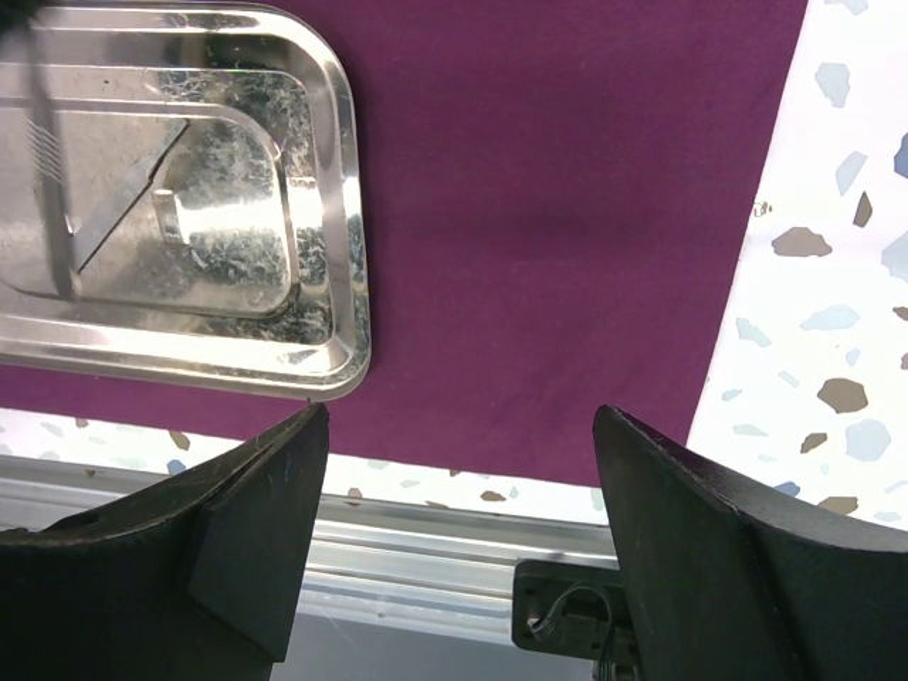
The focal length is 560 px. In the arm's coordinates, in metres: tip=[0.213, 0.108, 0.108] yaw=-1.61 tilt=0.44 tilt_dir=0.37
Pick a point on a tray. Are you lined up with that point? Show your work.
Tray: at (213, 220)
Where the gripper would land: (504, 289)
Offset right in the image ≈ -0.127 m
Offset up in the image ≈ 0.023 m
Image right, in the arm's axes = (cos(yaw), sin(yaw)) = (cos(-1.61), sin(-1.61)) = (-0.039, -0.999)
Image up, in the arm's axes = (-sin(yaw), cos(yaw)) = (0.999, -0.039)
Move = offset right × image right + offset up × image up = -0.127 × (-0.039, -0.999) + 0.023 × (0.999, -0.039) = (0.028, 0.126) m
Goal = tip + move = (0.213, 0.108) + (0.028, 0.126) = (0.241, 0.234) m
Length of the move = √(0.028² + 0.126²) = 0.129 m
Lined up (within 0.02 m)? 0.129 ≥ 0.02, so no
